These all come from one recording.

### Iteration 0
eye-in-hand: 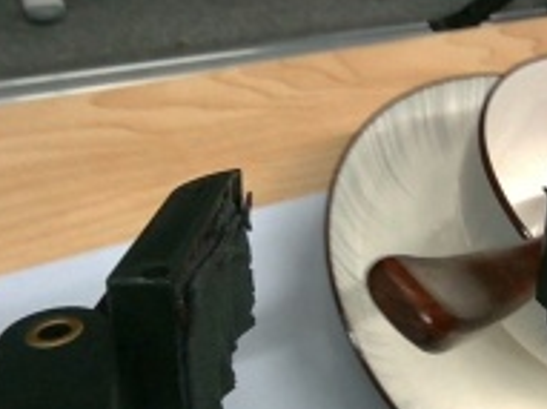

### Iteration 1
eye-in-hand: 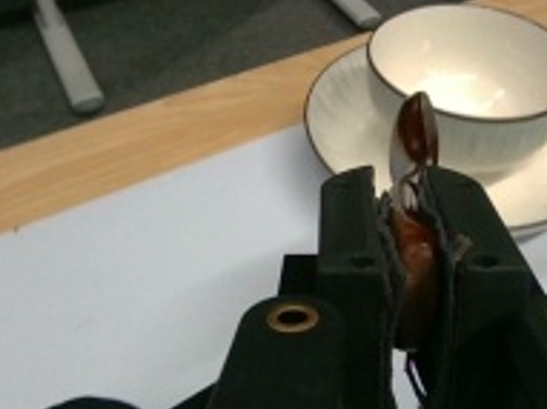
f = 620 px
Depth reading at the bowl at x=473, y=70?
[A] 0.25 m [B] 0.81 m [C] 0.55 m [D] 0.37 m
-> D
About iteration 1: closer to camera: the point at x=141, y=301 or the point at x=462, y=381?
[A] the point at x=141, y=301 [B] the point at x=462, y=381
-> B
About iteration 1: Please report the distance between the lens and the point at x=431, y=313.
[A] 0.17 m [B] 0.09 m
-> B
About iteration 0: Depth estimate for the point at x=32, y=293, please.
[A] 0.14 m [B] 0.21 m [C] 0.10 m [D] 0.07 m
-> B
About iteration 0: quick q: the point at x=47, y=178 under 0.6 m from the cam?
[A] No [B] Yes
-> B
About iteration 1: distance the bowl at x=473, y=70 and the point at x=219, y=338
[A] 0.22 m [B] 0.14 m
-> A
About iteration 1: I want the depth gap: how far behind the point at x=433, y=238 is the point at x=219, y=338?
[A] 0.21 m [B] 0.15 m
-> A
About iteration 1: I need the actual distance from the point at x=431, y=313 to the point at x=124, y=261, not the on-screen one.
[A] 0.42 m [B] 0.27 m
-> B
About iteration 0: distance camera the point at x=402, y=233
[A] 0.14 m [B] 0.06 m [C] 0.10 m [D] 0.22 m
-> D
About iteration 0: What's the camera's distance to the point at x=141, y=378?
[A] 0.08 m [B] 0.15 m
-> A
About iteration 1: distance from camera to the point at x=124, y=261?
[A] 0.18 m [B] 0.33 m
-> B
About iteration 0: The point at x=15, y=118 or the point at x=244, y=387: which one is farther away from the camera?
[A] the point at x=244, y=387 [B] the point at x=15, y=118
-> B
